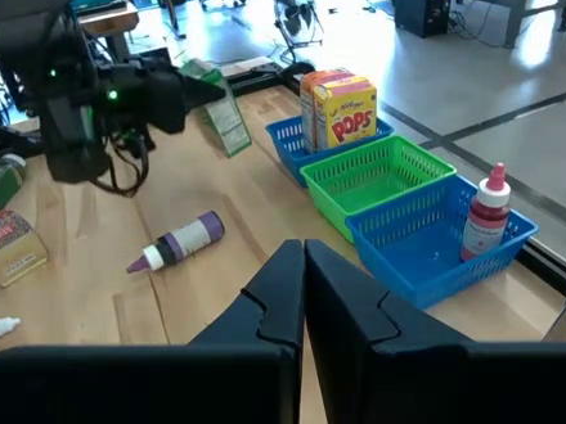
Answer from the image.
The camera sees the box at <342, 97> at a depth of 52.2 centimetres.
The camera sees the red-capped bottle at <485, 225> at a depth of 39.7 centimetres.
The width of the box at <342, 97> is 7.9 centimetres.
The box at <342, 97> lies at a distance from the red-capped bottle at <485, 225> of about 22.7 centimetres.
